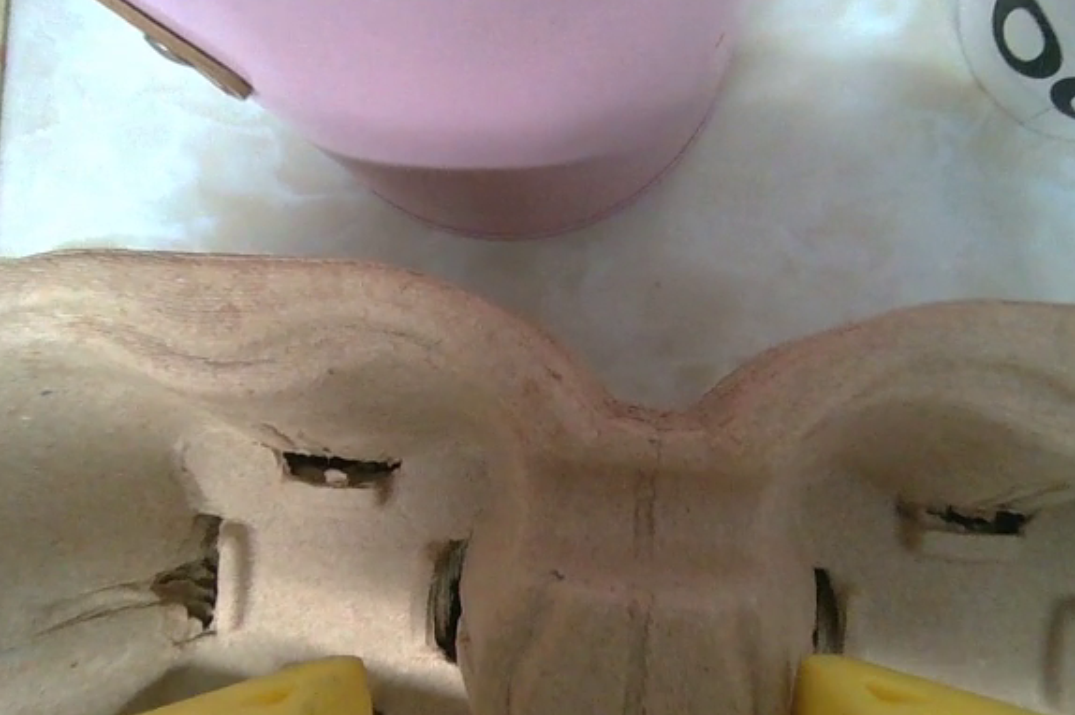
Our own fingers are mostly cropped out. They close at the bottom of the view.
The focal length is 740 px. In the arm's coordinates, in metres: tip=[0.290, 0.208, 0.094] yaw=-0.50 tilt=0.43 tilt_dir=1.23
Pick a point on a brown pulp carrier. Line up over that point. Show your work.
Brown pulp carrier: pixel (632, 481)
Spot straight below the gripper: (582, 692)
Offset right in the image ≈ 0.006 m
Offset up in the image ≈ 0.027 m
Image right, in the arm's axes = (cos(yaw), sin(yaw)) = (cos(-0.50), sin(-0.50)) = (0.878, -0.479)
Image up, in the arm's axes = (-sin(yaw), cos(yaw)) = (0.479, 0.878)
Move = offset right * image right + offset up * image up = 0.006 * (0.878, -0.479) + 0.027 * (0.479, 0.878) = (0.018, 0.021) m
Goal = tip + move = (0.290, 0.208) + (0.018, 0.021) = (0.308, 0.229) m
Length of the move = sqrt(0.018^2 + 0.021^2) = 0.028 m
Already lined up (within 0.02 m)? 0.028 >= 0.02, so no
